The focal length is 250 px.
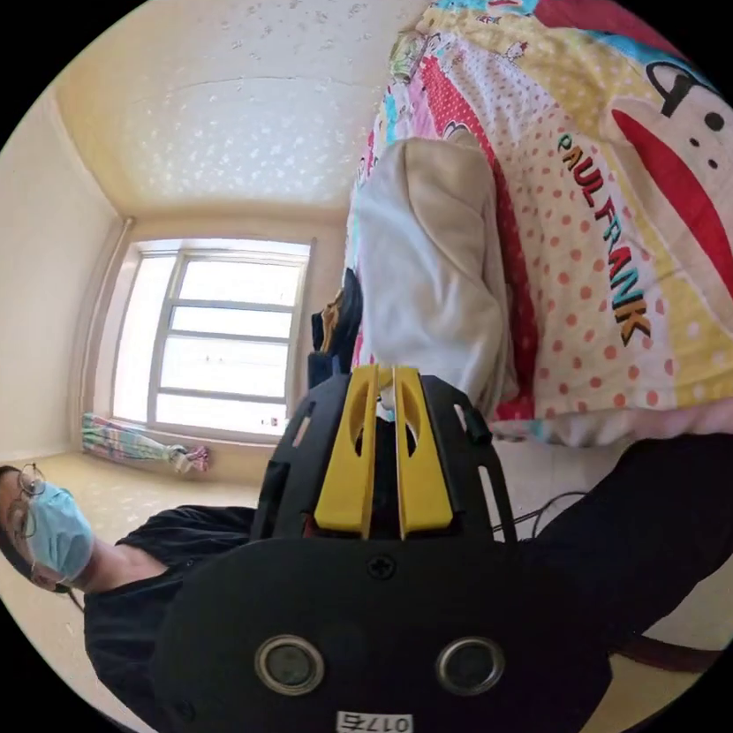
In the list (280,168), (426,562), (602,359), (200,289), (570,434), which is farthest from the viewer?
(200,289)

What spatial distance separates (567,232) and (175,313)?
8.430 feet

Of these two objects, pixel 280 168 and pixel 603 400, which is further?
pixel 280 168

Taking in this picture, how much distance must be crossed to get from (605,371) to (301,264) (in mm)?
2359

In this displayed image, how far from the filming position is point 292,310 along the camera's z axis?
2065mm

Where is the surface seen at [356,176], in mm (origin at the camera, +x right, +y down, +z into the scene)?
(-95, -1409, 1537)

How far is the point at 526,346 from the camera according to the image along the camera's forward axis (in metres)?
0.18

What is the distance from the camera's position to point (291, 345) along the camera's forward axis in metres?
1.98

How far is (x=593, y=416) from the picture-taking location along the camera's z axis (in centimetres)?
12.5

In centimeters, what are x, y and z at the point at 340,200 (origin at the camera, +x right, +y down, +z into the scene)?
(-23.2, -137.9, 180.0)

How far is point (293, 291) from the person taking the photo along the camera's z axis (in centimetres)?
213.0

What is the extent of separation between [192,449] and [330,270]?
1.83 meters

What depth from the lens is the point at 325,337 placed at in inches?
40.86

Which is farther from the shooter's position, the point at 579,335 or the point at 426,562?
the point at 579,335

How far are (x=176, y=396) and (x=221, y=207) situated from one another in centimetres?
164.9

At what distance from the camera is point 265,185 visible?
5.132ft

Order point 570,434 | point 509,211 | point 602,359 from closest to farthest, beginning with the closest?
point 602,359 → point 570,434 → point 509,211

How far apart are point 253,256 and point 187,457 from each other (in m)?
1.77

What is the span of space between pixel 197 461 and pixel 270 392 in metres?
0.80

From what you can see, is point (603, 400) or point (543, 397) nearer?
point (603, 400)

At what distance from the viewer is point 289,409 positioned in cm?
194.5

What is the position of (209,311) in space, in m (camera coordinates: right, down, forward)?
(-1.384, -0.493, 1.924)

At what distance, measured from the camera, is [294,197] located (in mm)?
1745
